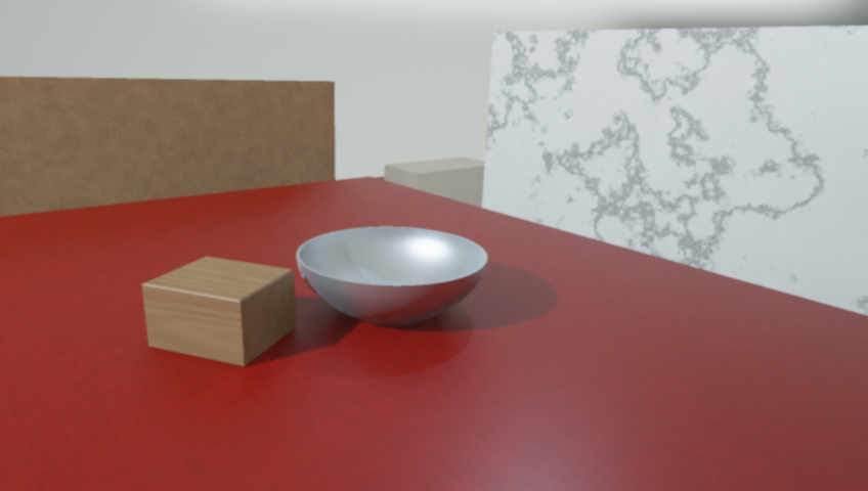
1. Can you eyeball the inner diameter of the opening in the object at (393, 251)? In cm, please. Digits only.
11.9
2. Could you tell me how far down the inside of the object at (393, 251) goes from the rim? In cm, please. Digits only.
3.4
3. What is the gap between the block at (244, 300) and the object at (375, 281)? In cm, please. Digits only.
0.6
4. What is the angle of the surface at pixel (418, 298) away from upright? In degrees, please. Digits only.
19
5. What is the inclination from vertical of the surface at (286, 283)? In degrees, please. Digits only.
0
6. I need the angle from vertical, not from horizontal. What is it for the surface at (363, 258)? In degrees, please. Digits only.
40
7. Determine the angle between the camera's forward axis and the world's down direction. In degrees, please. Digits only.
73
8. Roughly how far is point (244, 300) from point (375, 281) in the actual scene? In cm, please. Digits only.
13.5
